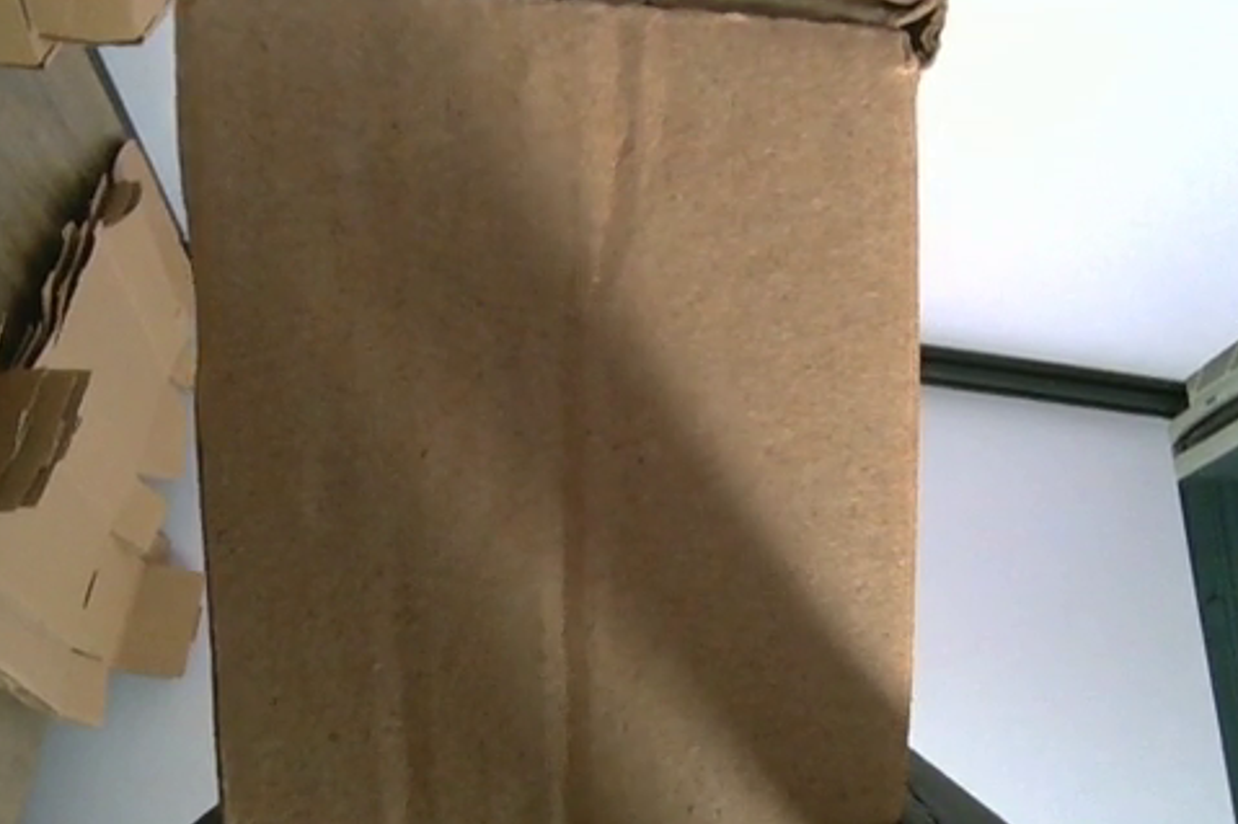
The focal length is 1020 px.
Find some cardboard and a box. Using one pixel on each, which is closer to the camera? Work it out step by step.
Cardboard: pixel (559, 233), depth ~ 6.8 cm
Box: pixel (58, 592), depth ~ 69.1 cm
Compare the depths: 6.8 < 69.1
Answer: cardboard
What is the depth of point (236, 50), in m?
0.067
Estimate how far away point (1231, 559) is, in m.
2.380
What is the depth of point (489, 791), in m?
0.072
